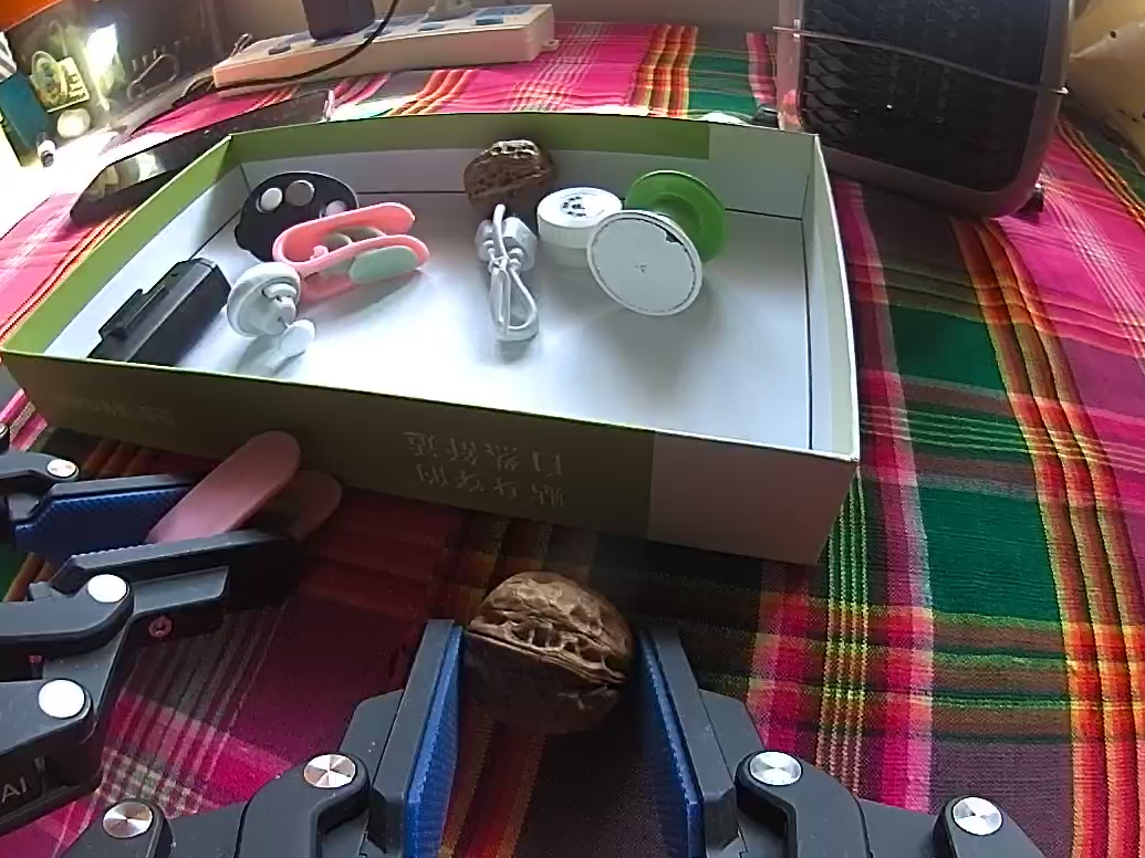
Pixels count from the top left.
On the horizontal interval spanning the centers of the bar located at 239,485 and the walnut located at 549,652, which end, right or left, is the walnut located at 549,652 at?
Right.

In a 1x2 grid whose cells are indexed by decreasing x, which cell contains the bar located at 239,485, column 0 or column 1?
Column 1.

